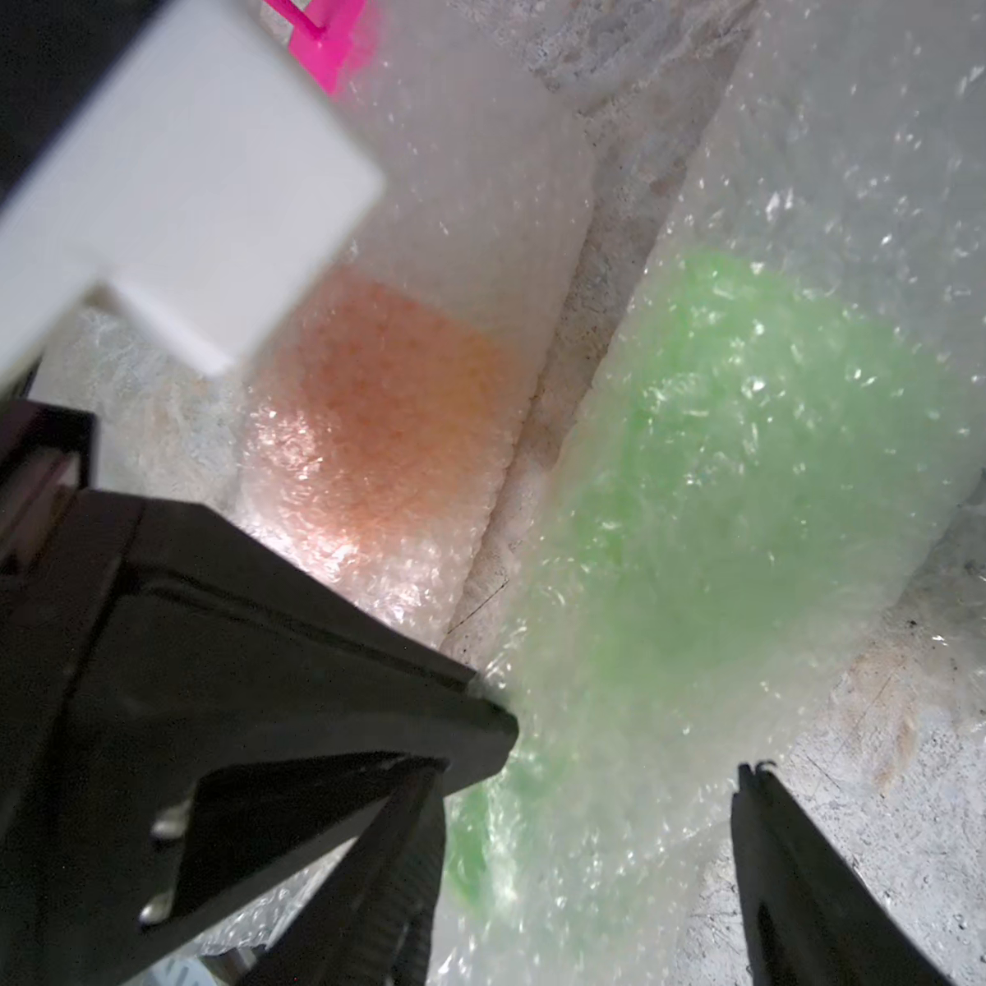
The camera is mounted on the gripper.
Q: what in-plane offset gets the end effector aligned with the bubble wrap at (394, 381) in the wrist cam view
[cm] No need to be exact.
A: 6 centimetres to the left, 3 centimetres up
Q: What is the forward (approach-axis) distance from the jaw tips to the bubble wrap at (394, 381)? [cm] No need to be exact.
A: 12 centimetres
